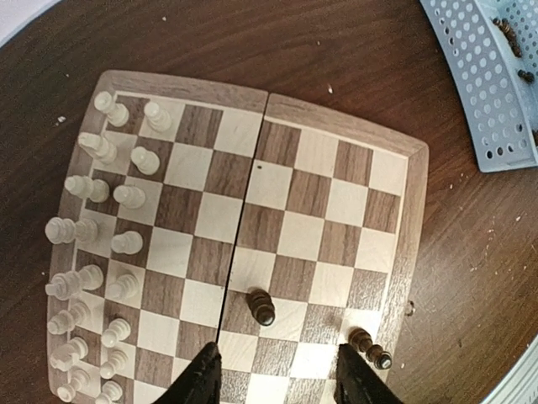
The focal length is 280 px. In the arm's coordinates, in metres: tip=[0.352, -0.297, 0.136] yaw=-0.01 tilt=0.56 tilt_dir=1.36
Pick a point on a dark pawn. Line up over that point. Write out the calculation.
Dark pawn: pixel (258, 299)
Going straight down, the gripper lands at: (266, 317)
Offset right in the image ≈ -0.003 m
Offset up in the image ≈ 0.006 m
Image right, in the arm's axes = (cos(yaw), sin(yaw)) = (cos(-0.01), sin(-0.01)) = (1.000, -0.010)
Image up, in the arm's axes = (-sin(yaw), cos(yaw)) = (0.010, 1.000)
Move = offset right · image right + offset up · image up = -0.003 · (1.000, -0.010) + 0.006 · (0.010, 1.000) = (-0.003, 0.006) m
Goal = tip + move = (0.352, -0.297) + (-0.003, 0.006) = (0.349, -0.291) m
Distance to move = √((-0.003)² + 0.006²) = 0.007 m
Lined up before the move (within 0.02 m)? 0.007 < 0.02, so yes
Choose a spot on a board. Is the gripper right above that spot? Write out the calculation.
Board: pixel (287, 197)
Going straight down, the gripper lands at: (266, 317)
Offset right in the image ≈ 0.017 m
Offset up in the image ≈ 0.074 m
Image right, in the arm's axes = (cos(yaw), sin(yaw)) = (cos(-0.01), sin(-0.01)) = (1.000, -0.010)
Image up, in the arm's axes = (-sin(yaw), cos(yaw)) = (0.010, 1.000)
Move = offset right · image right + offset up · image up = 0.017 · (1.000, -0.010) + 0.074 · (0.010, 1.000) = (0.018, 0.074) m
Goal = tip + move = (0.352, -0.297) + (0.018, 0.074) = (0.370, -0.223) m
Distance to move = √(0.018² + 0.074²) = 0.076 m
Lined up (within 0.02 m)? 0.076 ≥ 0.02, so no
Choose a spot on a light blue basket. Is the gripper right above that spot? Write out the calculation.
Light blue basket: pixel (499, 103)
Going straight down, the gripper lands at: (266, 317)
Offset right in the image ≈ 0.217 m
Offset up in the image ≈ 0.165 m
Image right, in the arm's axes = (cos(yaw), sin(yaw)) = (cos(-0.01), sin(-0.01)) = (1.000, -0.010)
Image up, in the arm's axes = (-sin(yaw), cos(yaw)) = (0.010, 1.000)
Move = offset right · image right + offset up · image up = 0.217 · (1.000, -0.010) + 0.165 · (0.010, 1.000) = (0.219, 0.163) m
Goal = tip + move = (0.352, -0.297) + (0.219, 0.163) = (0.571, -0.134) m
Distance to move = √(0.219² + 0.163²) = 0.273 m
Lined up (within 0.02 m)? 0.273 ≥ 0.02, so no
